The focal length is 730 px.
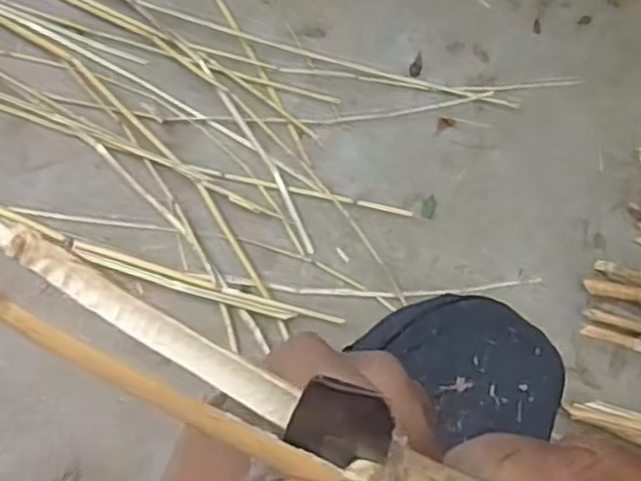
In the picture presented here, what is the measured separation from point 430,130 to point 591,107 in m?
0.246

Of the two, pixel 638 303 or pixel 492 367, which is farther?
pixel 638 303

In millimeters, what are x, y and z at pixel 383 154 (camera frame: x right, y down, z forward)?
(90, -121, 1007)

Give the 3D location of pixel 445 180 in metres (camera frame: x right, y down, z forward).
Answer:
(0.173, -0.084, 0.989)

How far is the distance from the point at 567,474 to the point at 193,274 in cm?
82.2

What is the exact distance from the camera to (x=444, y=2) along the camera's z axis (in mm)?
1104

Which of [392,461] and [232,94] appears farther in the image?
[232,94]

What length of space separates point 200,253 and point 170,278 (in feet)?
0.153

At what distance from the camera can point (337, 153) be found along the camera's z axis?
3.307 feet

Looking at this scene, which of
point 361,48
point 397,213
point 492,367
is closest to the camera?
point 492,367

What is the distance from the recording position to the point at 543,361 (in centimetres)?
48.8

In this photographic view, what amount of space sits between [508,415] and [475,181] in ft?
1.821

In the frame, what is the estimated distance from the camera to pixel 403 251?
0.948m

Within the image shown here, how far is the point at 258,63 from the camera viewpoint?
1.063m

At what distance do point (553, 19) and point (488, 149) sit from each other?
26.6 cm

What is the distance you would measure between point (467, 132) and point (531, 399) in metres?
0.590

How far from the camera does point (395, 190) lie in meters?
0.988

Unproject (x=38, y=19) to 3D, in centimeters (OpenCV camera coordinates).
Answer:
(-41.4, -32.9, 111.2)

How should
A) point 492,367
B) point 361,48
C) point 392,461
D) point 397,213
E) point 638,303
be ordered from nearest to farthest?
1. point 392,461
2. point 492,367
3. point 638,303
4. point 397,213
5. point 361,48

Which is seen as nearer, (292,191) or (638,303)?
(638,303)

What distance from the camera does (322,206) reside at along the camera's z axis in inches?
38.42

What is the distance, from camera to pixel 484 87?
1.031 meters

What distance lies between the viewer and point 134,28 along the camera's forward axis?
3.566 ft
